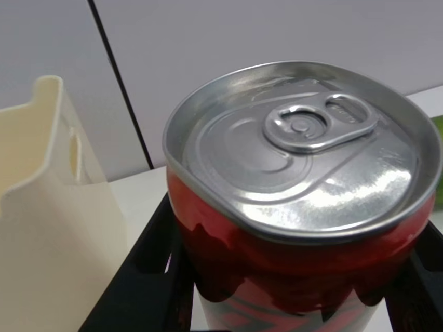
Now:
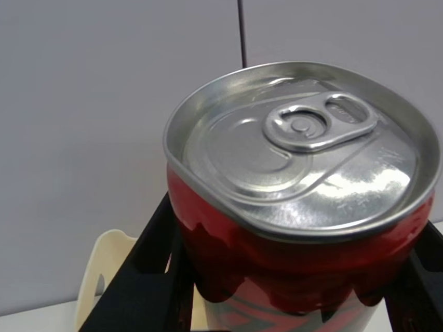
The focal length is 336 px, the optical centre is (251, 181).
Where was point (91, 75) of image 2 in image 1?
out of view
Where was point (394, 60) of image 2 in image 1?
out of view
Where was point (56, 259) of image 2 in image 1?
out of view
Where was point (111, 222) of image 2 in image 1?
out of view
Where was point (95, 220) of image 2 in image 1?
out of view
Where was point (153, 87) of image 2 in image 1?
out of view
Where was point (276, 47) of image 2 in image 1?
out of view
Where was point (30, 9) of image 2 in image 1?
out of view
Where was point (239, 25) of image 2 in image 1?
out of view
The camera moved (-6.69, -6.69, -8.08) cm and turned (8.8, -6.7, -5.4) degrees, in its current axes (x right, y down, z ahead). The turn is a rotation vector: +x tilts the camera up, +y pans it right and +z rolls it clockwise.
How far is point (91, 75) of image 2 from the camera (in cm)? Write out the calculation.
Match in image 1: out of view, so can't triangulate
Depth: about 25.3 cm
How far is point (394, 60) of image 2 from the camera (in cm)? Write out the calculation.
Match in image 1: out of view, so can't triangulate
Depth: about 30.0 cm
